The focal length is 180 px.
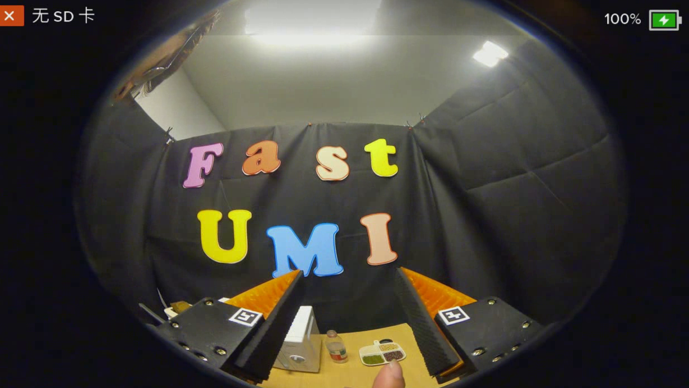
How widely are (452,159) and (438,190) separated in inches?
8.34

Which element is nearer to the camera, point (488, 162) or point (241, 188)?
point (488, 162)

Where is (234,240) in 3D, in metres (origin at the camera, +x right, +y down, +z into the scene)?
(-0.536, 0.252, 0.723)

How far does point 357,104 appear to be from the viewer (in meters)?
2.216

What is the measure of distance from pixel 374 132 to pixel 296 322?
1.178 meters

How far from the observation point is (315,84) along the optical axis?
5.964ft

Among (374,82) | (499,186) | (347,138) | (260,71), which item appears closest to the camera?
(499,186)

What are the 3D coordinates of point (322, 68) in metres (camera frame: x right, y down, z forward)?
(-0.262, -1.629, 1.560)

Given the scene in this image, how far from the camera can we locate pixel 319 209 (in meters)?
0.850

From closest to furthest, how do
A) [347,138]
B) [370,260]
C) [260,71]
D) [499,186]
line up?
[499,186], [370,260], [347,138], [260,71]

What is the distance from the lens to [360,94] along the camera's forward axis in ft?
6.669

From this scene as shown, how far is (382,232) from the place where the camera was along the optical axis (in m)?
0.846

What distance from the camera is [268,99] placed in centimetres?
195.6

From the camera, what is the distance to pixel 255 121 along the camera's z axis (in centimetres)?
234.3

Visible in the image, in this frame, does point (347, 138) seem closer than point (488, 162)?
No

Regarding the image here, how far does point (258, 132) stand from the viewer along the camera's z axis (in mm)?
960

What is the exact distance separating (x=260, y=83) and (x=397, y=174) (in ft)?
6.822

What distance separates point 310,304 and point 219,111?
114.70 inches

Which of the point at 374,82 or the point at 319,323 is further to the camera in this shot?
the point at 374,82

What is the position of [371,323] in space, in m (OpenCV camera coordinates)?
(0.126, 0.712, 0.652)

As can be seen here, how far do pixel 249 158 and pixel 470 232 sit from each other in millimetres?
1217

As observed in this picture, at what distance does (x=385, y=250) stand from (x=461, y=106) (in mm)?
941

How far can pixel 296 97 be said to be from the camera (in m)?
2.019
